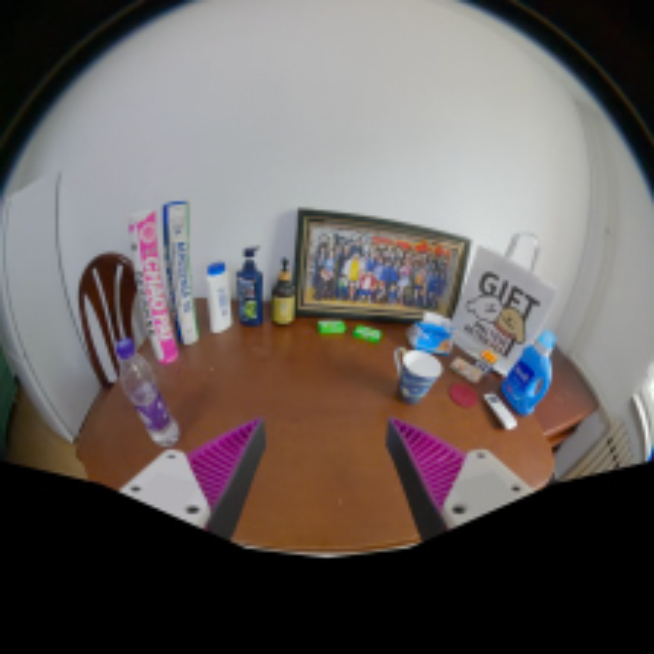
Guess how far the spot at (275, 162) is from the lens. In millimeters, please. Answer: 654 mm
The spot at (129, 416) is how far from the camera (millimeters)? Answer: 401 mm
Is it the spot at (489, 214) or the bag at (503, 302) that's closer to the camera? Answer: the bag at (503, 302)
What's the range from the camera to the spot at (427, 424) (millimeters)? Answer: 518 mm
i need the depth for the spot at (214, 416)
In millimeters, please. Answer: 468 mm
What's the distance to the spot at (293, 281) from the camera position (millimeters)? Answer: 789 mm
